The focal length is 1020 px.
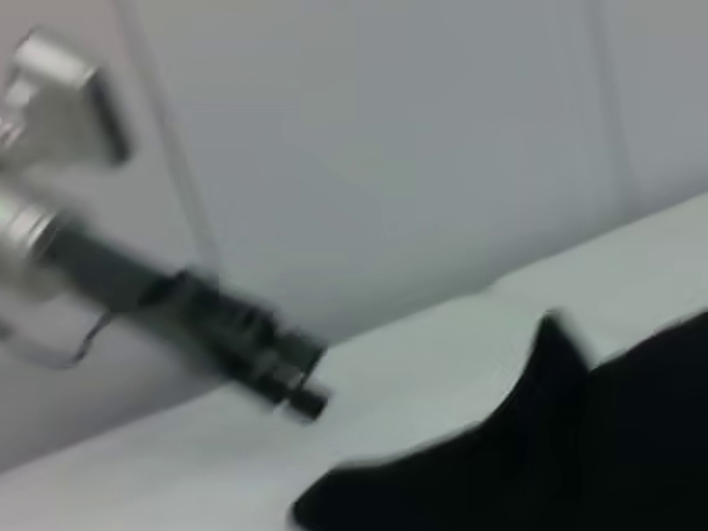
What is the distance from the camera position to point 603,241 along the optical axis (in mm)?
891

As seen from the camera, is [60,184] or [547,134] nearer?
[60,184]

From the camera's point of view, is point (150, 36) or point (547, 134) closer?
point (150, 36)

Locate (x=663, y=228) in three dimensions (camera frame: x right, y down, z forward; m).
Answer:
(0.267, -0.032, 0.884)

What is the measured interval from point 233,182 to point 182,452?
0.229 m

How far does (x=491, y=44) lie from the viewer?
876 millimetres

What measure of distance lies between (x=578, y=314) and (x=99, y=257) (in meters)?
0.346

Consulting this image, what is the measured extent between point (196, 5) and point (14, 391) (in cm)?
32.0

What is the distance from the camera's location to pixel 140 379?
819 mm

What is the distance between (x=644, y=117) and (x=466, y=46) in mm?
196

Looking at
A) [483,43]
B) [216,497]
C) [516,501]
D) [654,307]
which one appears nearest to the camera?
[516,501]

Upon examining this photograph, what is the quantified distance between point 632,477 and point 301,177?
1.367ft

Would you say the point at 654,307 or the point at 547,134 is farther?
the point at 547,134

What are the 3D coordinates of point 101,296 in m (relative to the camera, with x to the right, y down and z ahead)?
(-0.141, 0.017, 0.580)

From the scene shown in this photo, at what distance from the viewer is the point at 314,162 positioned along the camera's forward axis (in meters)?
0.838

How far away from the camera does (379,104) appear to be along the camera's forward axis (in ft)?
2.785

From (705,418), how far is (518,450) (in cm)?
10.1

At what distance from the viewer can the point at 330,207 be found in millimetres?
850

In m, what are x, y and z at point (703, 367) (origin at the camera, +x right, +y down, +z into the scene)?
(0.206, 0.060, 0.599)

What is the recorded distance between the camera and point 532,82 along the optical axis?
2.944 ft

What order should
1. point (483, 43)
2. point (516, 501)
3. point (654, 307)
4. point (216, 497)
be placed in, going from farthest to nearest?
1. point (483, 43)
2. point (654, 307)
3. point (216, 497)
4. point (516, 501)

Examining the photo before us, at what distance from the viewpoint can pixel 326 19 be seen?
82.1cm

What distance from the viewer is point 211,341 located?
22.45 inches
